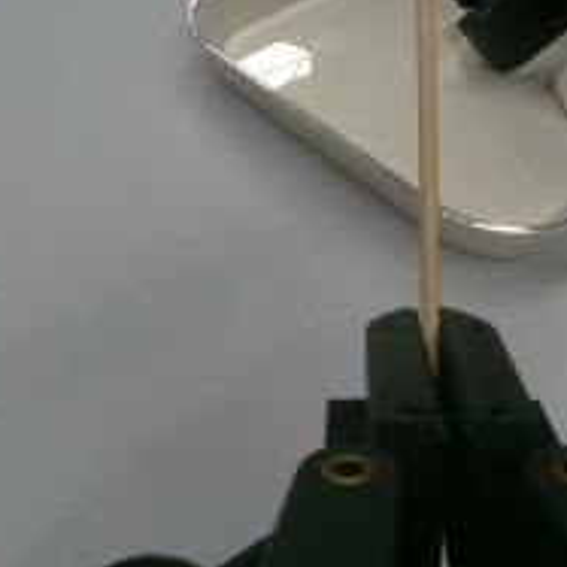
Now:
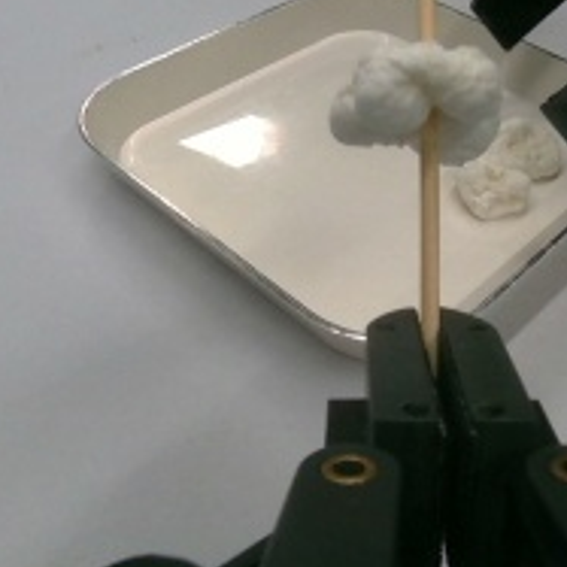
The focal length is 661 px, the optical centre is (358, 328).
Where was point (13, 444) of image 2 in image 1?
[150, 320]
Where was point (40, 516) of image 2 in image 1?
[183, 384]
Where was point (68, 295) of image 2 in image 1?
[186, 187]
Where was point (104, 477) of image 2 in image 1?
[239, 352]
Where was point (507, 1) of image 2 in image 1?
out of view
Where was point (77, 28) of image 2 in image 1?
out of view
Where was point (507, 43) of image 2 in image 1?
out of view
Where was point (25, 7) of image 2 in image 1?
out of view
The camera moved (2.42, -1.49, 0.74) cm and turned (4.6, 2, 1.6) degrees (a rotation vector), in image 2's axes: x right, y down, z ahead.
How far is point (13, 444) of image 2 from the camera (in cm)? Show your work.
In image 1: (150, 320)
Lens distortion: small
Corrected for the turn = (150, 320) rotated by (-4.6, -2, -1.6) degrees = (124, 380)
Disparity in x = 124 − 13 = 111 px
Pixels from centre = 124 − 358 = -234 px
Depth = (focal length × move right − pixels from centre × move ahead) / disparity = (661 × 2.42 − (-234) × 0.74) / 111 = (1599.62 − (-173.16)) / 111 = 1772.78 / 111 = 16.0 cm
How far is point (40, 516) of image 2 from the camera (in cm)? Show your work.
In image 1: (183, 384)
Lens distortion: small
Corrected for the turn = (183, 384) rotated by (-4.6, -2, -1.6) degrees = (159, 444)
Disparity in x = 159 − 40 = 119 px
Pixels from centre = 159 − 358 = -199 px
Depth = (focal length × move right − pixels from centre × move ahead) / disparity = (661 × 2.42 − (-199) × 0.74) / 119 = (1599.62 − (-147.26)) / 119 = 1746.88 / 119 = 14.7 cm
